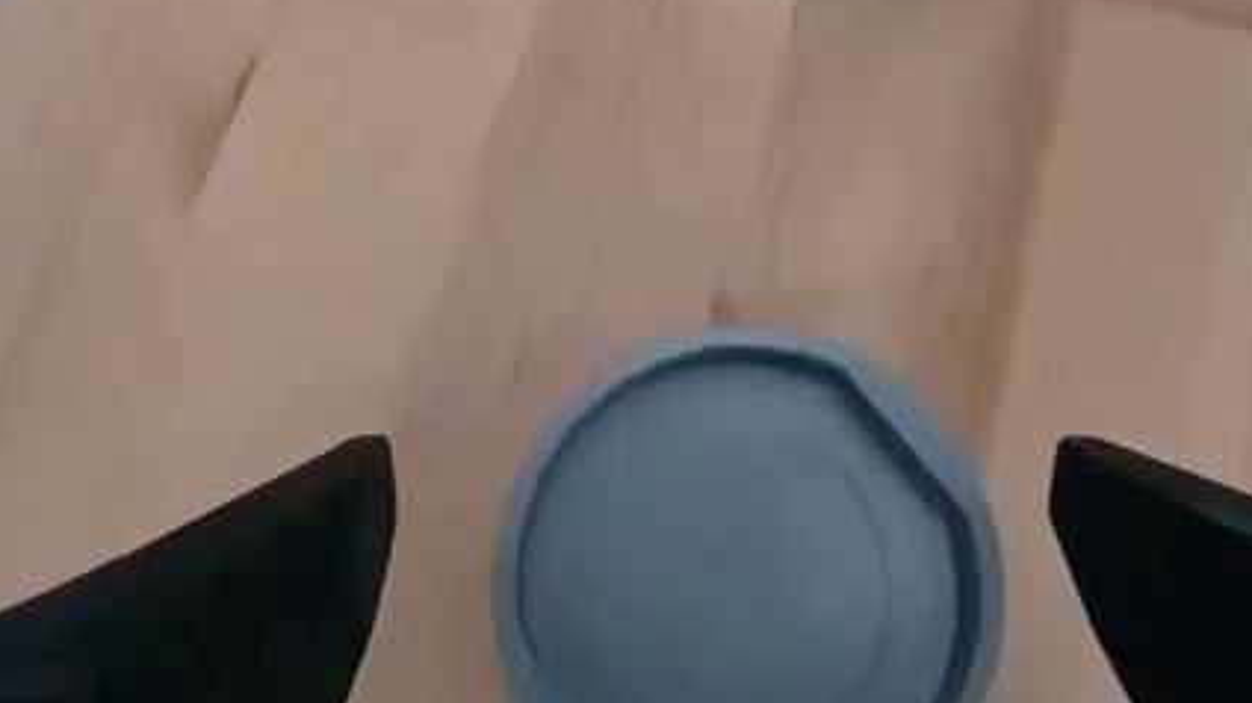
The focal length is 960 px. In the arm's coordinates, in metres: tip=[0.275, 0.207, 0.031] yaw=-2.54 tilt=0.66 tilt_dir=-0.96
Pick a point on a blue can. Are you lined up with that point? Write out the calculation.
Blue can: pixel (742, 568)
Going straight down, the gripper lands at: (729, 484)
Offset right in the image ≈ 0.002 m
Offset up in the image ≈ -0.010 m
Image right, in the arm's axes = (cos(yaw), sin(yaw)) = (cos(-2.54), sin(-2.54)) = (-0.824, -0.566)
Image up, in the arm's axes = (-sin(yaw), cos(yaw)) = (0.566, -0.824)
Move = offset right × image right + offset up × image up = 0.002 × (-0.824, -0.566) + (-0.010) × (0.566, -0.824) = (-0.007, 0.007) m
New position = tip + move = (0.275, 0.207) + (-0.007, 0.007) = (0.268, 0.214) m
Distance to move = √((-0.007)² + 0.007²) = 0.010 m
Lined up (within 0.02 m)? 0.010 < 0.02, so yes
